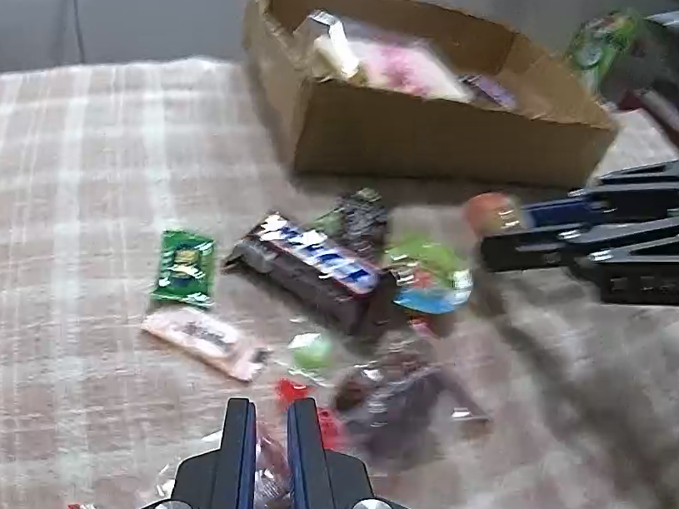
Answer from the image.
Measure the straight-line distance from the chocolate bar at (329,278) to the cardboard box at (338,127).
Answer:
9.2 cm.
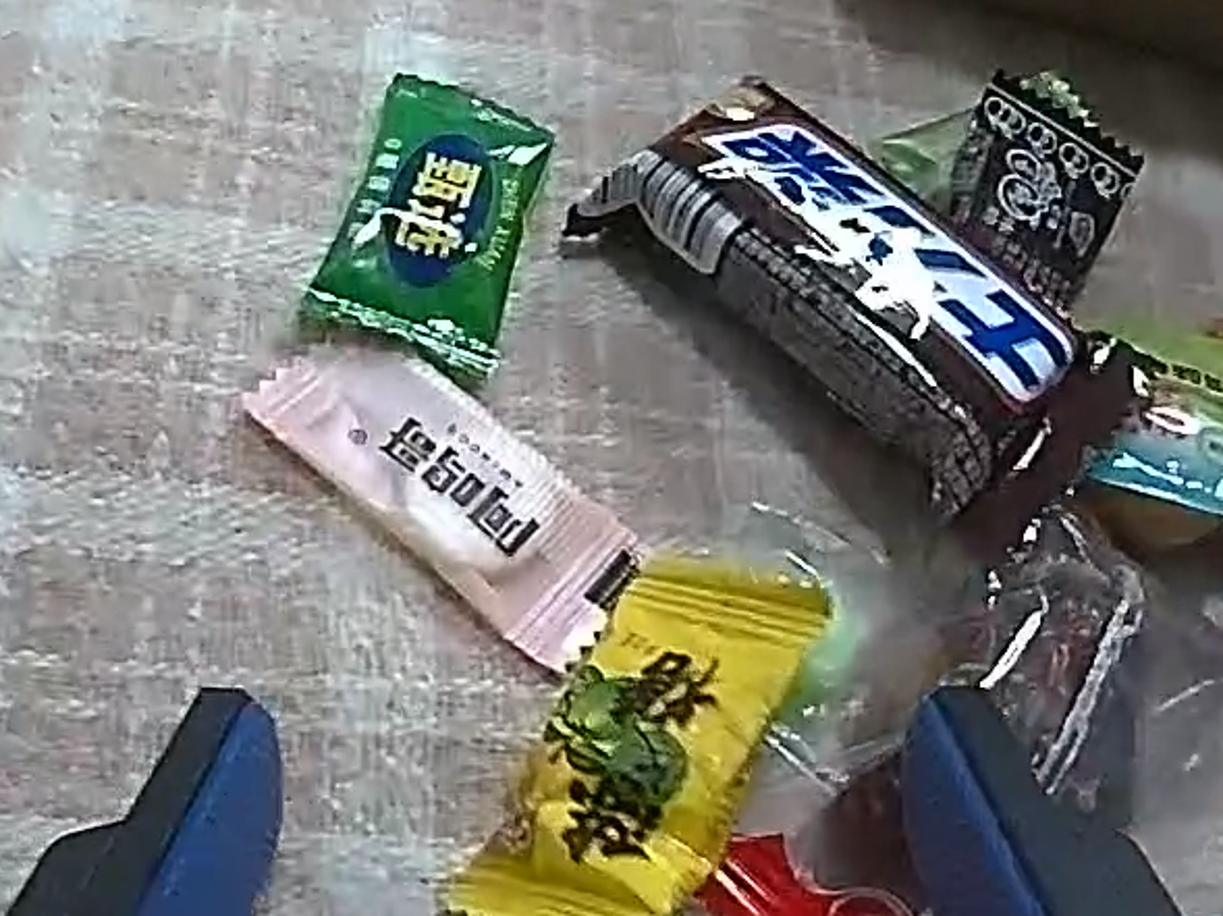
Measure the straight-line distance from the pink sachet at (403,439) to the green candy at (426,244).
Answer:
2.9 cm.
